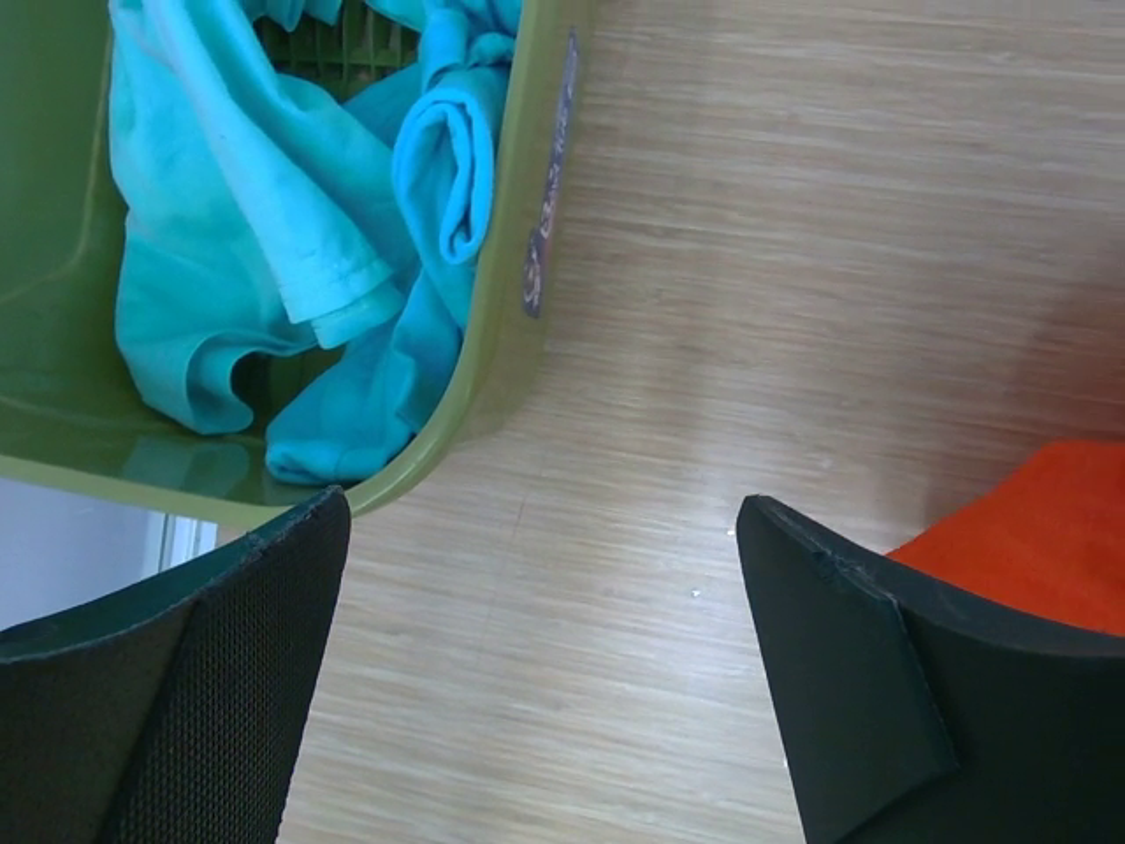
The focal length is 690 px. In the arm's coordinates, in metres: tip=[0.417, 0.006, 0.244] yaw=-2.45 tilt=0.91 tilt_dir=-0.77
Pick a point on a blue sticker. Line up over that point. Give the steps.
Blue sticker: pixel (533, 273)
Where the gripper would land: (611, 470)
Error right in the picture ≈ -0.026 m
Error up in the picture ≈ 0.084 m
Picture right, in the arm's axes = (cos(yaw), sin(yaw)) = (cos(-2.45), sin(-2.45)) = (-0.770, -0.638)
Picture up, in the arm's axes = (-sin(yaw), cos(yaw)) = (0.638, -0.770)
Move = error right × picture right + error up × picture up = -0.026 × (-0.770, -0.638) + 0.084 × (0.638, -0.770) = (0.074, -0.048) m
Target = tip + move = (0.417, 0.006) + (0.074, -0.048) = (0.491, -0.042) m
Length of the move = √(0.074² + (-0.048)²) = 0.088 m
Already lined up (within 0.02 m)? 0.088 ≥ 0.02, so no
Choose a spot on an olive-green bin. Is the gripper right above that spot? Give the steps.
Olive-green bin: pixel (79, 431)
Where the gripper would land: (611, 470)
Error right in the picture ≈ -0.231 m
Error up in the picture ≈ 0.019 m
Picture right, in the arm's axes = (cos(yaw), sin(yaw)) = (cos(-2.45), sin(-2.45)) = (-0.770, -0.638)
Picture up, in the arm's axes = (-sin(yaw), cos(yaw)) = (0.638, -0.770)
Move = error right × picture right + error up × picture up = -0.231 × (-0.770, -0.638) + 0.019 × (0.638, -0.770) = (0.190, 0.133) m
Target = tip + move = (0.417, 0.006) + (0.190, 0.133) = (0.607, 0.139) m
Length of the move = √(0.190² + 0.133²) = 0.232 m
Lined up (within 0.02 m)? 0.232 ≥ 0.02, so no
